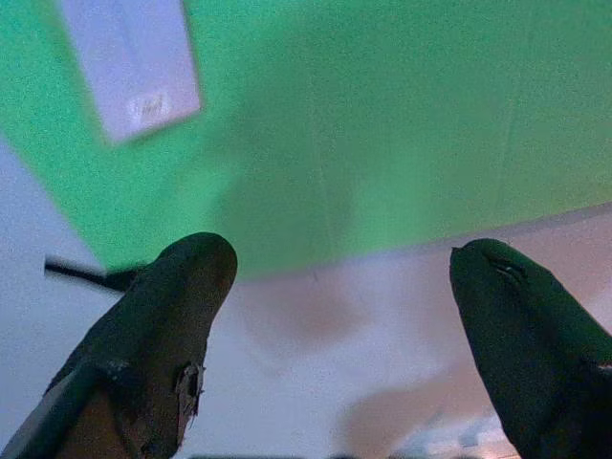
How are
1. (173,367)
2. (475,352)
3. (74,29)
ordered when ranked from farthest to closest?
(74,29)
(475,352)
(173,367)

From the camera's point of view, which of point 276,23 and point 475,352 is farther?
point 276,23

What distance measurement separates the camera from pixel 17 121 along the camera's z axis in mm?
185

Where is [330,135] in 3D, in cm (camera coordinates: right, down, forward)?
(1.2, -5.4, 22.7)

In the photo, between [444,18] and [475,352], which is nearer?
[475,352]

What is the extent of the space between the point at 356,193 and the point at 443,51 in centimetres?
9.7

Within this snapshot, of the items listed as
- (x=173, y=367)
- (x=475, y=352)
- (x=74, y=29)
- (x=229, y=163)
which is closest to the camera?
(x=173, y=367)

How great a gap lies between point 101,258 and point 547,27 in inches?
11.64

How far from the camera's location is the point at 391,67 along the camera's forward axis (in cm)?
20.4

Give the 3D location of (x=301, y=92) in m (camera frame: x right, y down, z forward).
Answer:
(-0.004, -0.072, 0.206)

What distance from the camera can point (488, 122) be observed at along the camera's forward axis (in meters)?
0.237

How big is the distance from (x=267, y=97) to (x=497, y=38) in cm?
12.4

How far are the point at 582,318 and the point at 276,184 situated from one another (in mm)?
195

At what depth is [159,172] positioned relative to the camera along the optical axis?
219 millimetres

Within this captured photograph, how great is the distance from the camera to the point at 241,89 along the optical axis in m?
0.198

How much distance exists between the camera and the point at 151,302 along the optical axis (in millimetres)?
67

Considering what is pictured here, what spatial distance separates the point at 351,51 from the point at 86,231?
190 mm

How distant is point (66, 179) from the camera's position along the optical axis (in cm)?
21.3

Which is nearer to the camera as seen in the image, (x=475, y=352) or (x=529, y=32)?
(x=475, y=352)

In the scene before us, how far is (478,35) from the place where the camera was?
199 millimetres

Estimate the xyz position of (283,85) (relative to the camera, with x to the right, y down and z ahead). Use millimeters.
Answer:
(-13, -74, 201)

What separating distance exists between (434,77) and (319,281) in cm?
17.6

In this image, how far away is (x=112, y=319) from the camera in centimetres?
7.0
